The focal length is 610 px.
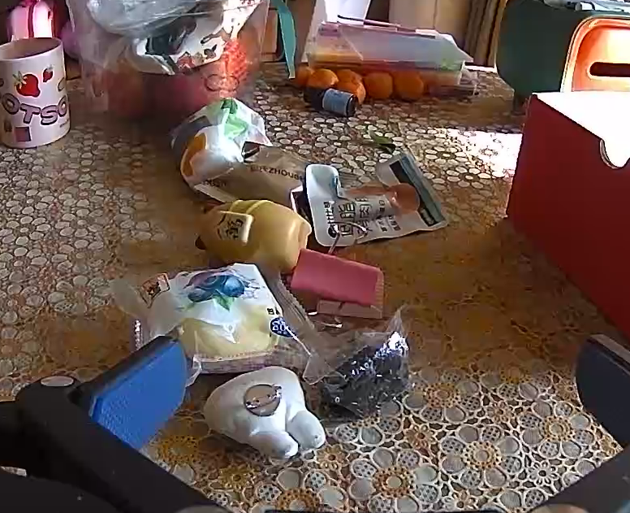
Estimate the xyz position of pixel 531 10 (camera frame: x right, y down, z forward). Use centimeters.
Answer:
(24.5, -28.1, 62.5)

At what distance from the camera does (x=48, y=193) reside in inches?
19.44

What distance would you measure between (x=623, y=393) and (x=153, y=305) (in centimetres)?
26.4

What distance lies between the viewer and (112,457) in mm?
77

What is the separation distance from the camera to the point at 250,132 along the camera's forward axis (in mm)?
514

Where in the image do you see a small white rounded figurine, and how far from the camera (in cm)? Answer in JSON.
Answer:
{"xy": [264, 411], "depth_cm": 28.6}

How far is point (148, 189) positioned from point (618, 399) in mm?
453

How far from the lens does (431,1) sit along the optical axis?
1.796 meters

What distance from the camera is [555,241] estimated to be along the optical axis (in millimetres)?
429

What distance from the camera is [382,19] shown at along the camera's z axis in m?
1.992

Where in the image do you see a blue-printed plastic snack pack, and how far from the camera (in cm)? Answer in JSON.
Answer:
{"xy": [215, 318], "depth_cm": 31.5}

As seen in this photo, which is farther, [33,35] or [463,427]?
[33,35]

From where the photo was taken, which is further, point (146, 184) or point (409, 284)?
point (146, 184)

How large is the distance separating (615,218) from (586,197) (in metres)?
0.032

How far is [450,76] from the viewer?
70.8 cm

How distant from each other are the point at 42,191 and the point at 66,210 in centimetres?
4.5

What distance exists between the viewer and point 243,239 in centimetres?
38.6

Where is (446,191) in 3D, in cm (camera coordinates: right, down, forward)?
(11.5, -5.6, 52.3)

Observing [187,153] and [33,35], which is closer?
[187,153]
